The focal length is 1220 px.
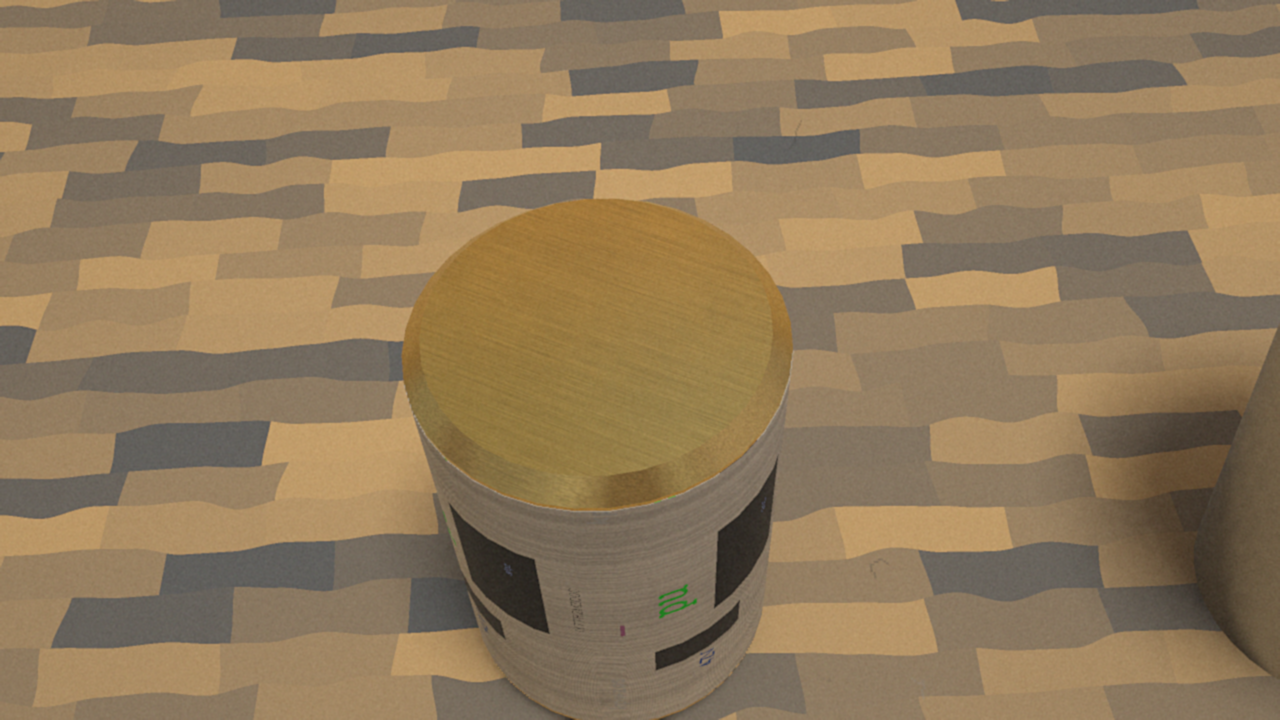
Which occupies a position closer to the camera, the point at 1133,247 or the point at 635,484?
the point at 635,484

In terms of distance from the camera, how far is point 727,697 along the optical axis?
29.8cm

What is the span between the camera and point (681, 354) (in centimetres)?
22.4

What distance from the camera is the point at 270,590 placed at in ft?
1.047

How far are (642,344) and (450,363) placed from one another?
0.035 m

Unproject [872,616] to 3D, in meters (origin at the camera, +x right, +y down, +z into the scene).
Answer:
(0.059, 0.065, 0.310)

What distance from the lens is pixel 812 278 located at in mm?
378

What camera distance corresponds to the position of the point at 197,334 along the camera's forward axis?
372mm

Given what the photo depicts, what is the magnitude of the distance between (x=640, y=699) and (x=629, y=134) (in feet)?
0.686

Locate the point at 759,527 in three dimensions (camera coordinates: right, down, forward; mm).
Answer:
(25, 34, 251)

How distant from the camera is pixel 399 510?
33.3 cm

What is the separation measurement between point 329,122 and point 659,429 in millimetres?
259

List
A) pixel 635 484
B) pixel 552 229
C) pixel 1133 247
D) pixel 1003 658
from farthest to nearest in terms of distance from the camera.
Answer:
pixel 1133 247, pixel 1003 658, pixel 552 229, pixel 635 484

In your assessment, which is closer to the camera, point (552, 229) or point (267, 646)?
point (552, 229)

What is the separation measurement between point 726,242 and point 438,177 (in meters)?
0.193

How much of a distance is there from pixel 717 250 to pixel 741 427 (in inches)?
1.60

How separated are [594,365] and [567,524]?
1.16 inches

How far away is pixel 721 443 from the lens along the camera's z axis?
214 mm

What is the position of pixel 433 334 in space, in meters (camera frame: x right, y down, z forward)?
(-0.039, -0.005, 0.228)

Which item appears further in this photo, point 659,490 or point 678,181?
point 678,181

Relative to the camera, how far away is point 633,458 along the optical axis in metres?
0.211

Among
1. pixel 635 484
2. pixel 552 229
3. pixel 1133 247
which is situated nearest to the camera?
pixel 635 484

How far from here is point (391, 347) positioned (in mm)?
367
